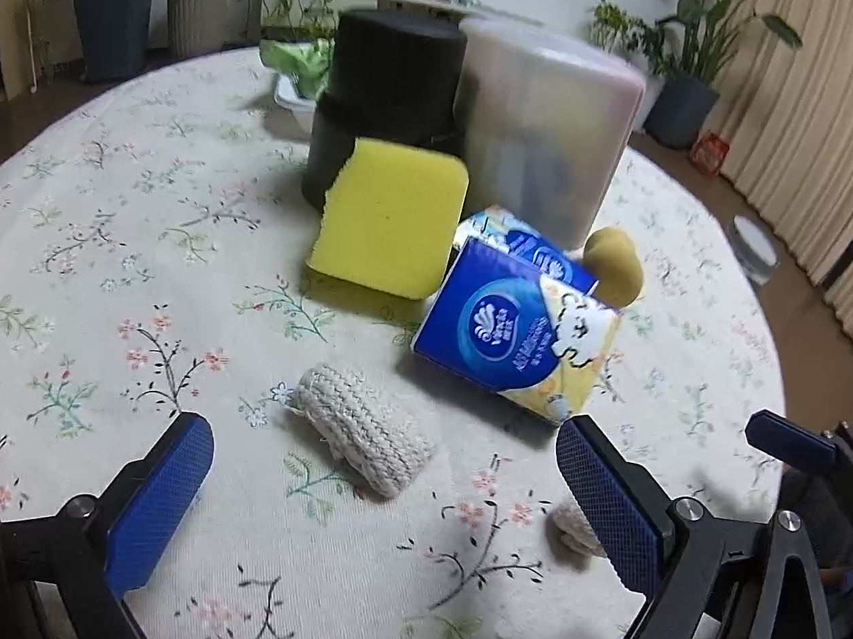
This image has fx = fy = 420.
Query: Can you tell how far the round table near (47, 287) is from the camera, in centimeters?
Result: around 16.0 cm
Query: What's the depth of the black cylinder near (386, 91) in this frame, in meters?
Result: around 0.175 m
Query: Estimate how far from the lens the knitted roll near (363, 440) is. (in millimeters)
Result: around 128 mm
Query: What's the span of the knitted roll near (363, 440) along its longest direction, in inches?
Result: around 2.0 in
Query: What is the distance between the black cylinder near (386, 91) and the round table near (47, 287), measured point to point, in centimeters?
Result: around 19.2 cm
